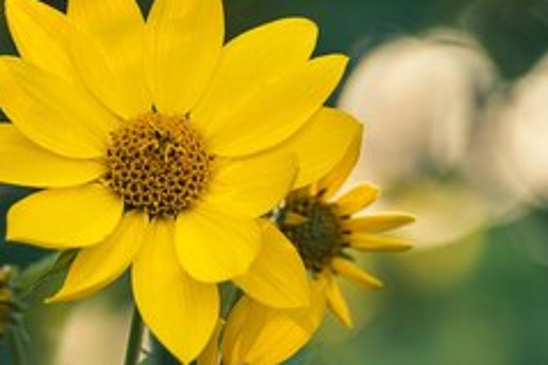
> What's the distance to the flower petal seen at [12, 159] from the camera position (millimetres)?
Approximately 308 mm
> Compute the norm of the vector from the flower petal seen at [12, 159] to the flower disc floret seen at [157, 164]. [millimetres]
Approximately 23 mm
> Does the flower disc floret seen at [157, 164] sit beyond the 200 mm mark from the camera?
Yes
